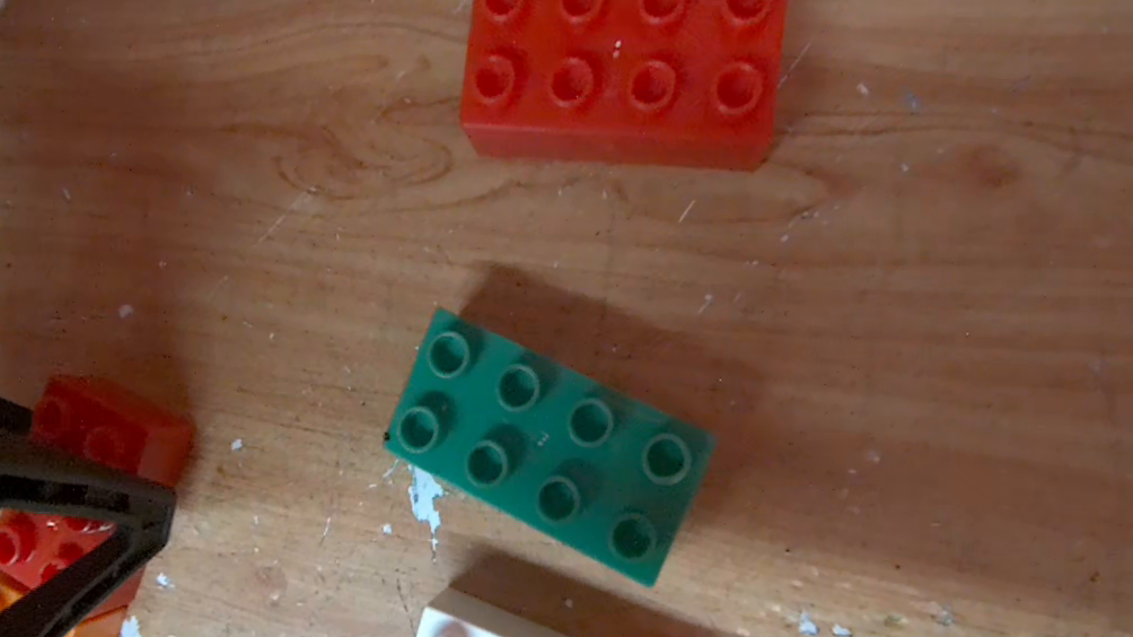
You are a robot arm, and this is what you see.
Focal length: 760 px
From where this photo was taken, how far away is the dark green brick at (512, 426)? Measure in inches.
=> Around 6.3 inches.
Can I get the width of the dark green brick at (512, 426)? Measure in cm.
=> Around 3.1 centimeters.
